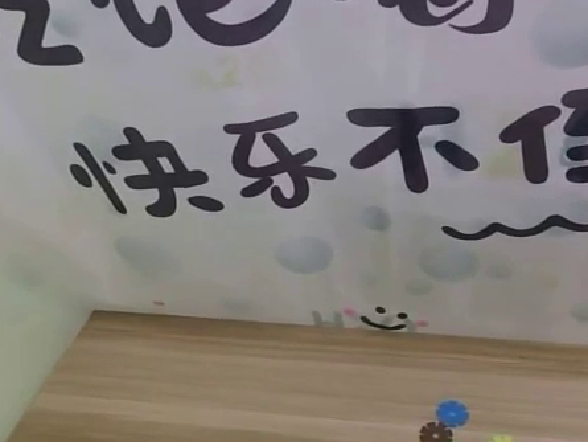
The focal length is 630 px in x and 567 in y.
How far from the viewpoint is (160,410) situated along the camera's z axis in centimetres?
69.9

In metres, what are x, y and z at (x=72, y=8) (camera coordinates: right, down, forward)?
(-0.164, -0.175, 0.483)

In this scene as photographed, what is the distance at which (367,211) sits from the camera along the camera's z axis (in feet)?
1.966

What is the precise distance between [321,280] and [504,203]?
23.3 cm

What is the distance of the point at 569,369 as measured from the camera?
0.677 m

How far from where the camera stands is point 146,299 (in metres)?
0.775

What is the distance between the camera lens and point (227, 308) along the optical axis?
76.9cm

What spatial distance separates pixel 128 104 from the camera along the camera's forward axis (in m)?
0.543

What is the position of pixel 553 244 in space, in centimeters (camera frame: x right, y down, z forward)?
(24.5, 2.4, 57.9)

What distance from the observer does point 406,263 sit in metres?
0.643

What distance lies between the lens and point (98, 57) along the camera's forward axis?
0.513 meters

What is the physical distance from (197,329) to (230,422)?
156 mm

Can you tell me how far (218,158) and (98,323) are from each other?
367mm

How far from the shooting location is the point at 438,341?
735 mm

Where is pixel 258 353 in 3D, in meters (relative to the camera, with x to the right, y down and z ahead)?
(-0.041, 0.171, 0.754)
